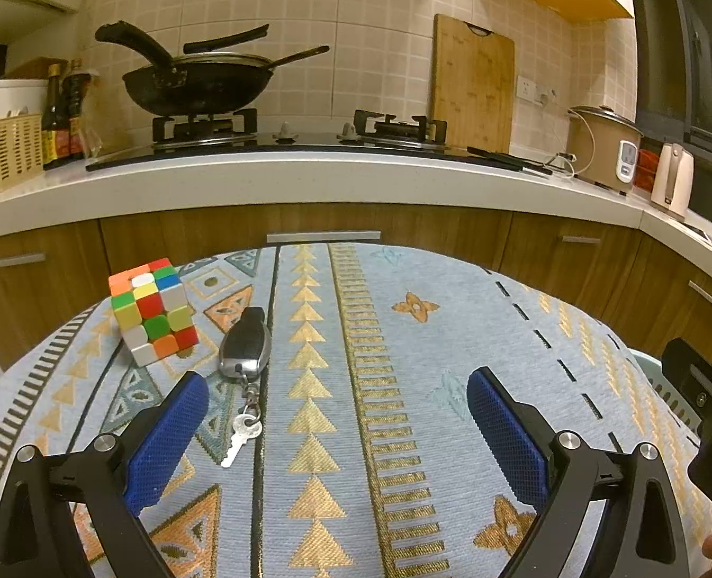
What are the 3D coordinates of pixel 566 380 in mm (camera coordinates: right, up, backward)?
(166, -72, -211)

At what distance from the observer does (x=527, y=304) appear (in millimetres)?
297

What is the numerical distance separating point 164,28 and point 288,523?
1.070 meters

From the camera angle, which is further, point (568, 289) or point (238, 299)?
point (568, 289)

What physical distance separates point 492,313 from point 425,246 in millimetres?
186

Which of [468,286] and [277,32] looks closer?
[468,286]

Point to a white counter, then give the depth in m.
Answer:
[286,187], 0.347 m

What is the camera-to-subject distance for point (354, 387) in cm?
20.8

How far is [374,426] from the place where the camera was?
182mm

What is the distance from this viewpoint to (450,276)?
338mm

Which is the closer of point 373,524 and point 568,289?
point 373,524

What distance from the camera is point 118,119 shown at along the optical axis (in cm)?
63.3

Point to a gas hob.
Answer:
(206,146)

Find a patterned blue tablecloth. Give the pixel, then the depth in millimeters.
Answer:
[381, 357], 234 millimeters

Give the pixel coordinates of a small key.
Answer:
(245, 351)

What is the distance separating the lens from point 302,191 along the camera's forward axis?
355mm

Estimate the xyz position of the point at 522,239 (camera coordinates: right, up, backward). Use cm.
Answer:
(27.8, 8.1, -48.9)

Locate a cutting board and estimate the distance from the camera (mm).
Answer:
(474, 84), 843 mm

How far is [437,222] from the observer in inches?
17.12

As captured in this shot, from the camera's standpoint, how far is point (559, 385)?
8.15 inches

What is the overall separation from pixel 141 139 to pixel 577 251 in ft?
3.691

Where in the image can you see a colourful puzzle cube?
[154, 312]

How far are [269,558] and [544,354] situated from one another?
244 mm
